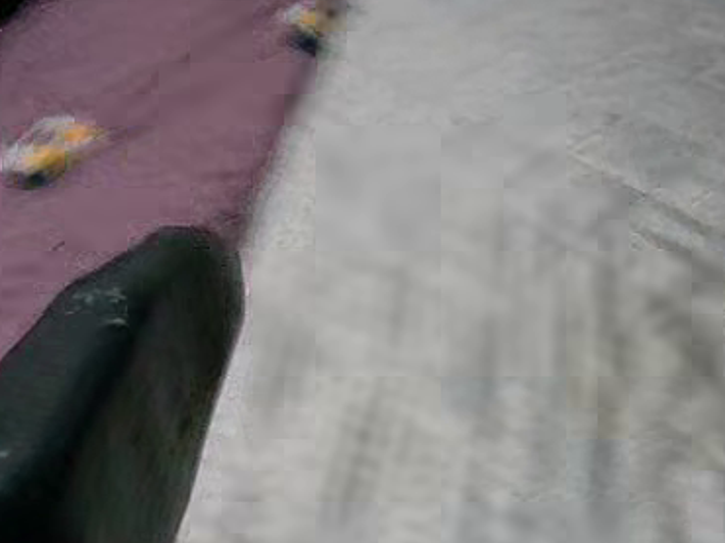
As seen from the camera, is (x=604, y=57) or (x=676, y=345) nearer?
(x=676, y=345)

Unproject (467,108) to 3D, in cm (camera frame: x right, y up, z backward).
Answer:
(10.7, 16.5, -79.4)

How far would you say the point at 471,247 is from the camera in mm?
631

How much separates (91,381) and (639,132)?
0.713 metres

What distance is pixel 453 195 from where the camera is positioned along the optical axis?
689mm

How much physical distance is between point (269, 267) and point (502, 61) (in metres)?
0.374

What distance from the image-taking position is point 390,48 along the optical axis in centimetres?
92.4

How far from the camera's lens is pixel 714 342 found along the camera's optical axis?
51.6 centimetres

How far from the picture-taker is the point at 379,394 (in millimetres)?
538

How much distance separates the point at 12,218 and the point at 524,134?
47.3 cm

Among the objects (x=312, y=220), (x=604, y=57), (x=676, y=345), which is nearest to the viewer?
(x=676, y=345)

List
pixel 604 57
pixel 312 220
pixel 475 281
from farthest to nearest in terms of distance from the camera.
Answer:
pixel 604 57
pixel 312 220
pixel 475 281

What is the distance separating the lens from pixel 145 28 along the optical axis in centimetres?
99.0

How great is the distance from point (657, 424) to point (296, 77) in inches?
22.39

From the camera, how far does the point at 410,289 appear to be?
1.996 ft

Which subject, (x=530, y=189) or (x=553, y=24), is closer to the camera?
(x=530, y=189)

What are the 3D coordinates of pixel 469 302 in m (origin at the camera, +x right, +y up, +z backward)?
(0.079, -0.023, -0.586)

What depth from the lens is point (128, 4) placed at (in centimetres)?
103.2

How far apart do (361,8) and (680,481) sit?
758 millimetres

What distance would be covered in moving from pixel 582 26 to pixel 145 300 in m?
0.900

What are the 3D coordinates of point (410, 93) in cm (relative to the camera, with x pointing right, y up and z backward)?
(5.2, 18.9, -83.8)

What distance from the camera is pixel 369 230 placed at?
672 mm

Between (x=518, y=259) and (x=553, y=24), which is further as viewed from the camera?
(x=553, y=24)
